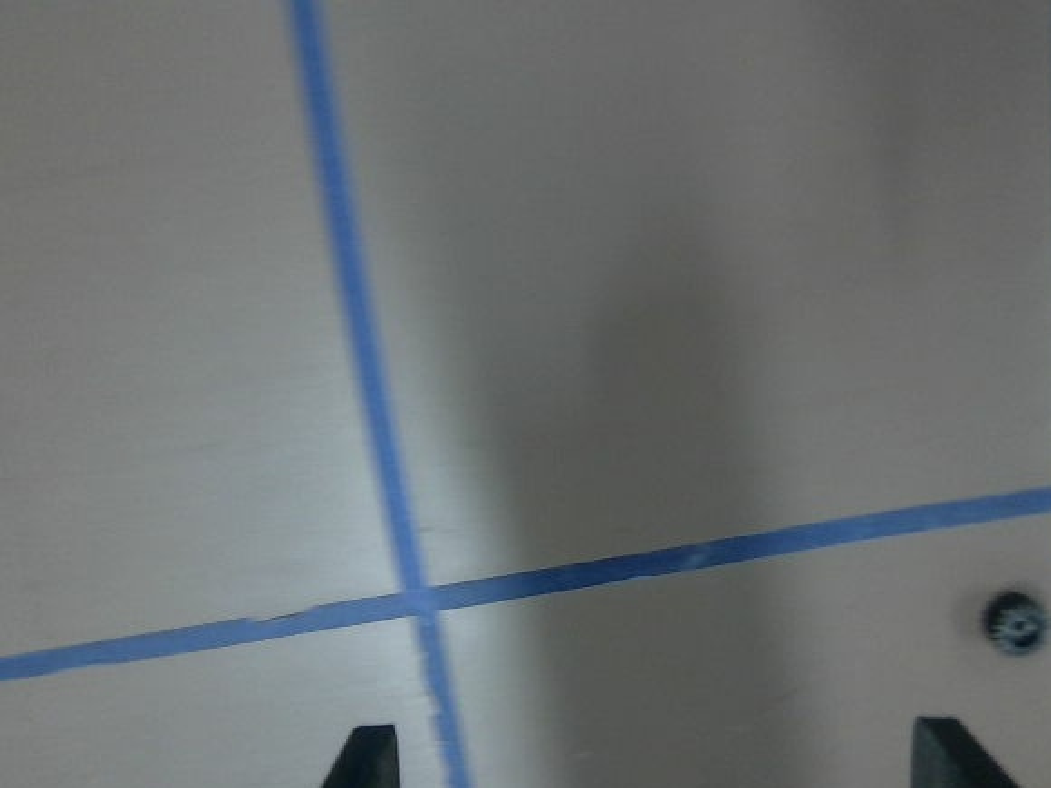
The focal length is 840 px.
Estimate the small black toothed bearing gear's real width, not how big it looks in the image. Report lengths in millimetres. 25 mm
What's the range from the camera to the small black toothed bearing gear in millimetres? 314 mm
